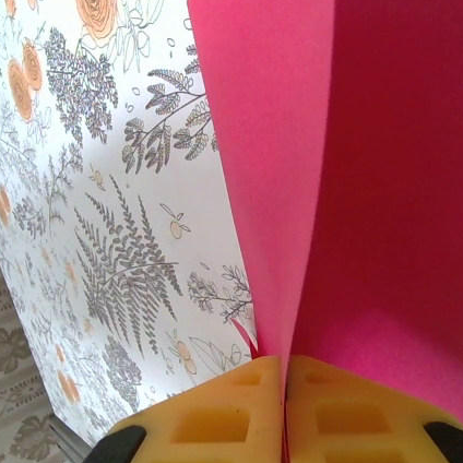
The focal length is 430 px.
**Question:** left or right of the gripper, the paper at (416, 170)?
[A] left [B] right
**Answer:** B

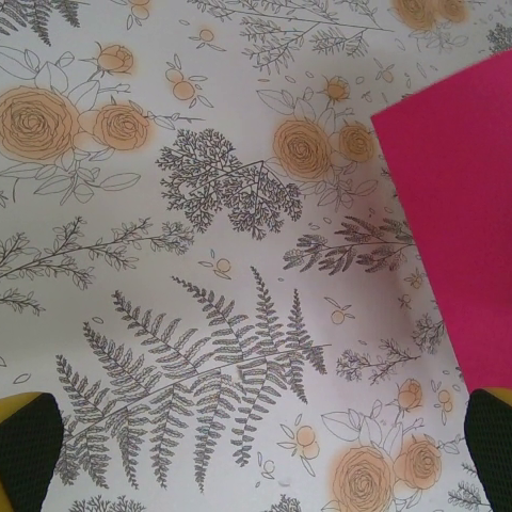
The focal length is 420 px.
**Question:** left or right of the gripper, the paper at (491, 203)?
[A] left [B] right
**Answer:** B

